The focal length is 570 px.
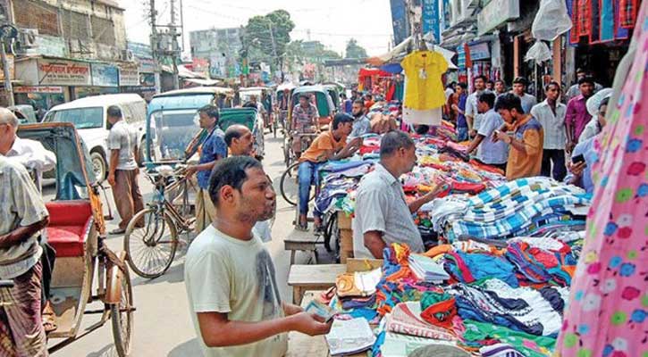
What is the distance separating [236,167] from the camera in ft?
7.80

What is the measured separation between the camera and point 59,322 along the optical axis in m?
4.26

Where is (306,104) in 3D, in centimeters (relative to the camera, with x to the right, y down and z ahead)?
(-43, -177, 1378)

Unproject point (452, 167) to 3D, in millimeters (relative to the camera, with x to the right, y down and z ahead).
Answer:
(1493, -130, 6652)

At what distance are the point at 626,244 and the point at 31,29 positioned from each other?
90.0ft

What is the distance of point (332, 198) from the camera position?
19.4ft

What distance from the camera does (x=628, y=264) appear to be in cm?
117

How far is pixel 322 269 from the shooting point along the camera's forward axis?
184 inches

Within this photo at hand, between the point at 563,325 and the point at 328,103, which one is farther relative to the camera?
the point at 328,103

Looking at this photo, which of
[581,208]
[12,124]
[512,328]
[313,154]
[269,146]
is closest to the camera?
[512,328]

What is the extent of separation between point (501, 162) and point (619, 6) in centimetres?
270

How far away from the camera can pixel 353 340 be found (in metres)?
2.88

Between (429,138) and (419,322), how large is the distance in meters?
6.59

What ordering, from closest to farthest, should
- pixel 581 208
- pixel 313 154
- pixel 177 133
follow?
pixel 581 208, pixel 313 154, pixel 177 133

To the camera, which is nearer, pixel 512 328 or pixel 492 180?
pixel 512 328

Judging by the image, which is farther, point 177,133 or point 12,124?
point 177,133

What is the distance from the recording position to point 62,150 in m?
5.03

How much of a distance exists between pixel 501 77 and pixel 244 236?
15009mm

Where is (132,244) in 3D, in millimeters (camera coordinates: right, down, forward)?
(-2291, 787, 6867)

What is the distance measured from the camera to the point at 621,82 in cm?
122

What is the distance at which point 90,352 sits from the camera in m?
4.97

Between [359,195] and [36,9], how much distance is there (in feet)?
86.1

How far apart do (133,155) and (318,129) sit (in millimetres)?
5540
